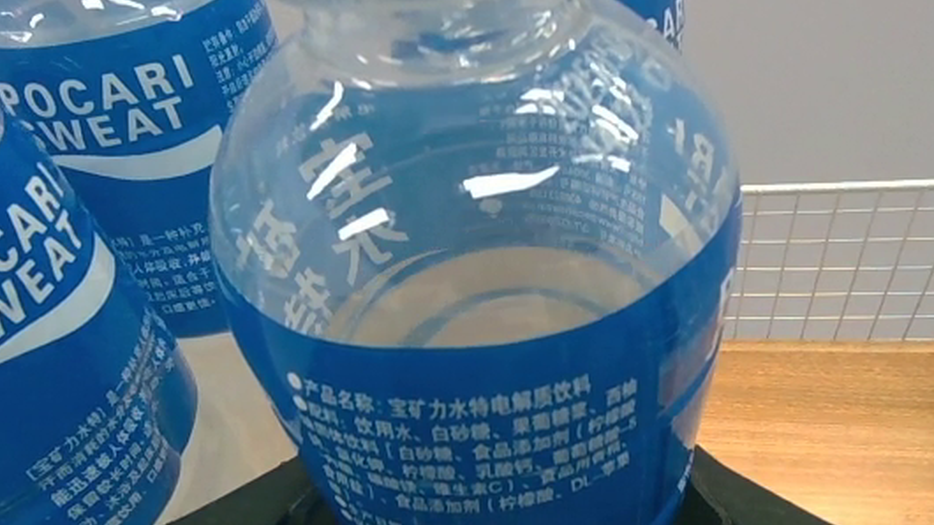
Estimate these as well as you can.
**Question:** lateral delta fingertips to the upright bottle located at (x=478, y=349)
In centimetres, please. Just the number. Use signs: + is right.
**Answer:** -0.2

